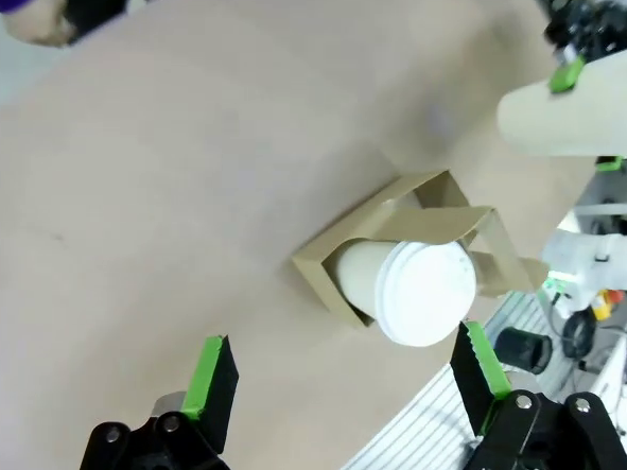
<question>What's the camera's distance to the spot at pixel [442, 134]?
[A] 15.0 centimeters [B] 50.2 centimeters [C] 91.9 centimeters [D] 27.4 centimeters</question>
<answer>B</answer>
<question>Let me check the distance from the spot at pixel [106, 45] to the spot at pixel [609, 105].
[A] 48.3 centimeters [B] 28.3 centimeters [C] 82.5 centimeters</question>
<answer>A</answer>
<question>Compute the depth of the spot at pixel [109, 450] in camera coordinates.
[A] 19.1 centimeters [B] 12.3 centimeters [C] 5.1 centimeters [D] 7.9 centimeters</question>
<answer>D</answer>
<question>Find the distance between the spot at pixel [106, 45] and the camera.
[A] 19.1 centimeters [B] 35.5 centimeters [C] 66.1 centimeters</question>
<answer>B</answer>
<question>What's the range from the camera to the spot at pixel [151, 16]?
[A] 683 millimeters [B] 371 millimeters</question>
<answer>B</answer>
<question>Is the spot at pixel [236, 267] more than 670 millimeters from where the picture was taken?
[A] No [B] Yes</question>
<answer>A</answer>
